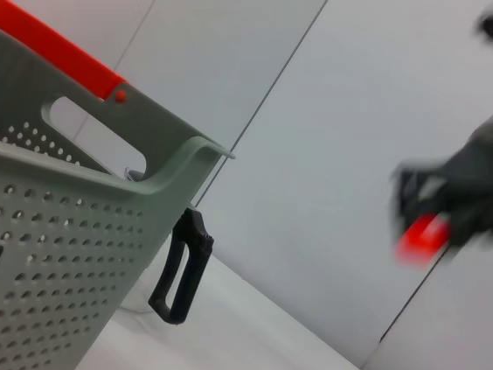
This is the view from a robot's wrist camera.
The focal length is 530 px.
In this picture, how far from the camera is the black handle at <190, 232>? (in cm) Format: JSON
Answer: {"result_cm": 50}
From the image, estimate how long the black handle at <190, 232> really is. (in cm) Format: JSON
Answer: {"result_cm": 11}
